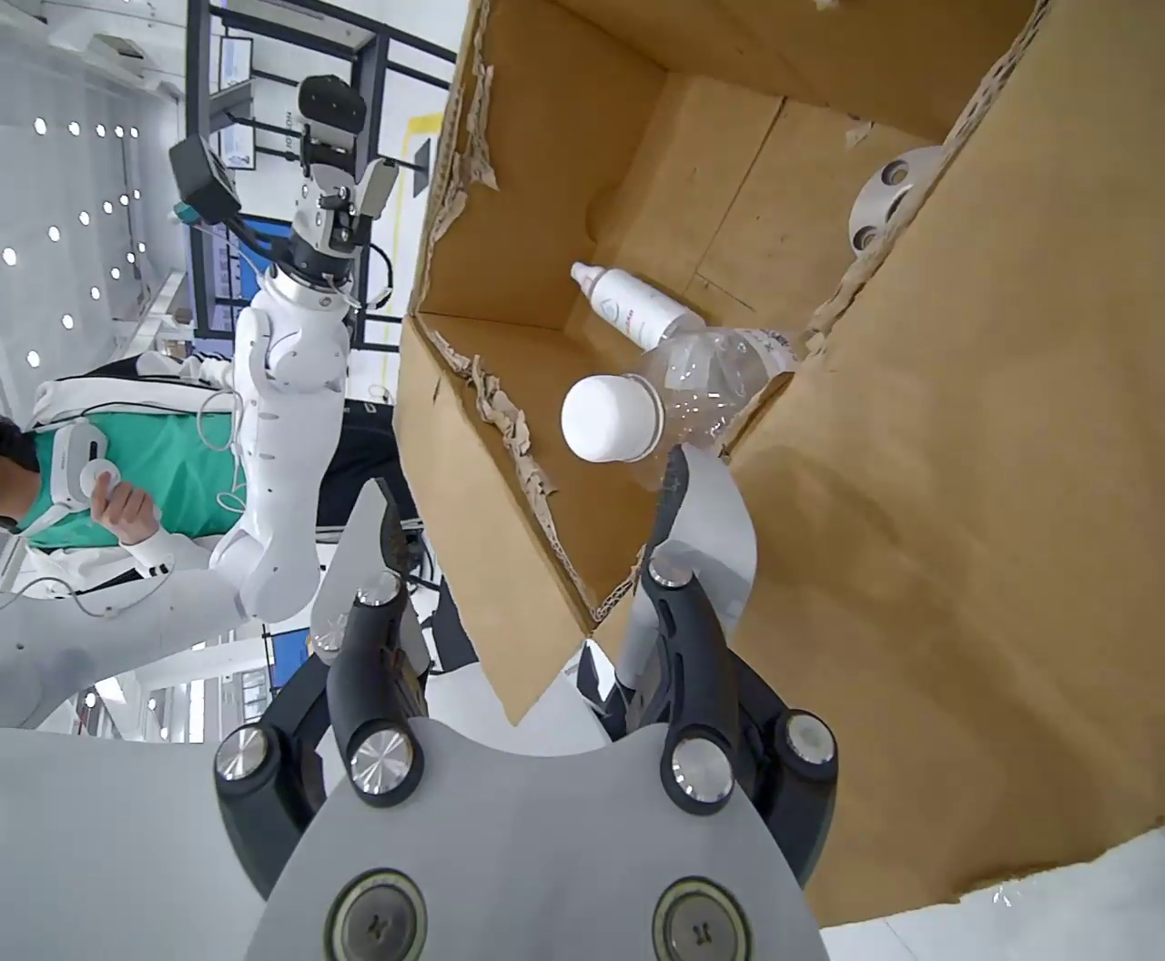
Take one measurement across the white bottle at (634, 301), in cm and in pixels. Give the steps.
Real size: about 3.6 cm
Endpoints: (619, 329), (645, 284)
Size in pixels = sqrt((645 - 619)^2 + (329 - 284)^2) = 52 px
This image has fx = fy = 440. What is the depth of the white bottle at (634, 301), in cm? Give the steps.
Depth = focal length * real size / size in pixels = 440 * 3.6 / 52 = 30.5 cm
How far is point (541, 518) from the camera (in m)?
0.238
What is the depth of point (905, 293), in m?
0.099
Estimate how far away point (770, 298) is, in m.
0.275
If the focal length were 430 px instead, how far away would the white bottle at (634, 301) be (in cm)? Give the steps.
Depth = focal length * real size / size in pixels = 430 * 3.6 / 52 = 29.8 cm
